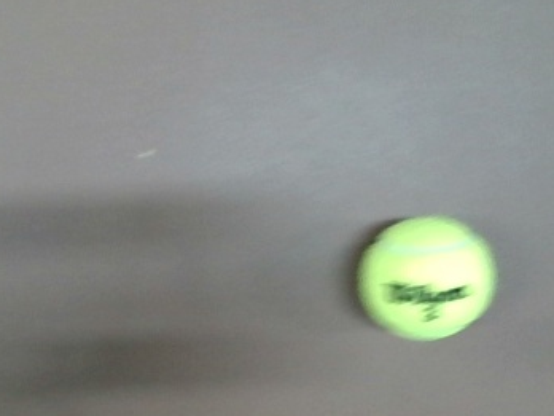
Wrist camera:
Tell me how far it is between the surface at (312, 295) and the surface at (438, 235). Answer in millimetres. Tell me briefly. distance from the surface at (312, 295) to the surface at (438, 235) is roughly 87 millimetres
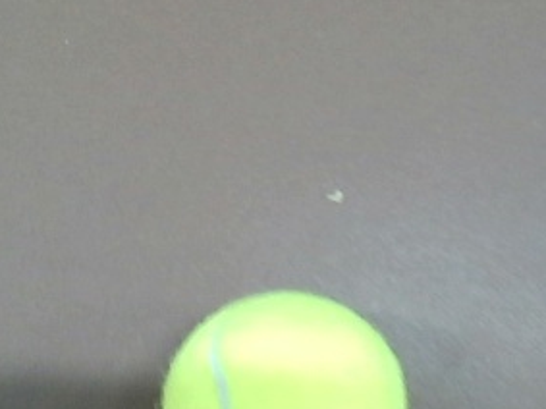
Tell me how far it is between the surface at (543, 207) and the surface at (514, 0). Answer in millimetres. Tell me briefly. distance from the surface at (543, 207) to the surface at (514, 0) is roughly 73 millimetres
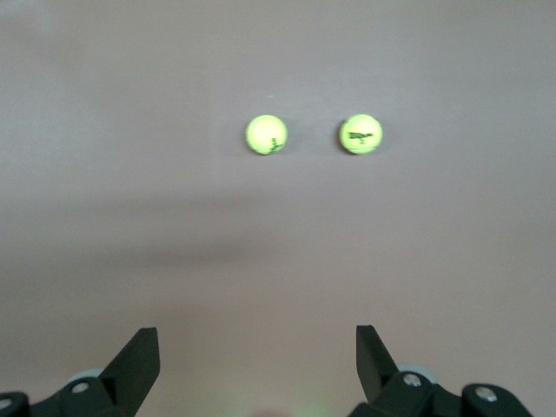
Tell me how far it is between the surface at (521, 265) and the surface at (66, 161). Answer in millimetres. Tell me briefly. distance from the surface at (521, 265) to the surface at (66, 161) is roughly 916 millimetres
